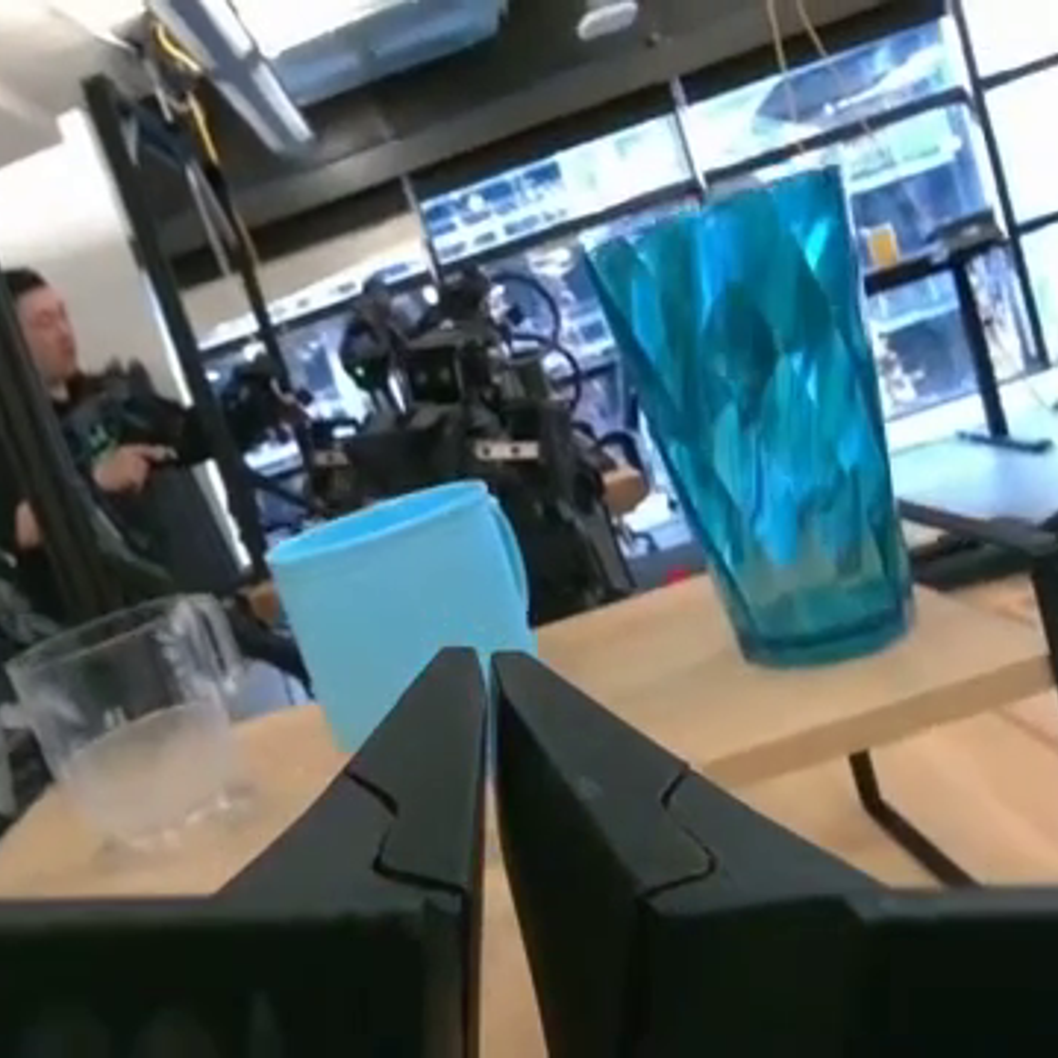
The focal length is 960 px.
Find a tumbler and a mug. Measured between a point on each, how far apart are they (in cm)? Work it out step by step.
Tumbler: at (756, 412), depth ≈ 30.8 cm
Mug: at (398, 636), depth ≈ 31.7 cm
Offset across the image ≈ 13.6 cm
Depth offset = 31.7 - 30.8 = 0.9 cm
Straight-line distance = sqrt(offset across the image^2 + depth offset^2) = sqrt(13.6^2 + 0.9^2) = 13.6 cm
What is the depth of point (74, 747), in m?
0.33
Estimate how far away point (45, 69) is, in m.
3.66
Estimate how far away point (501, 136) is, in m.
4.35
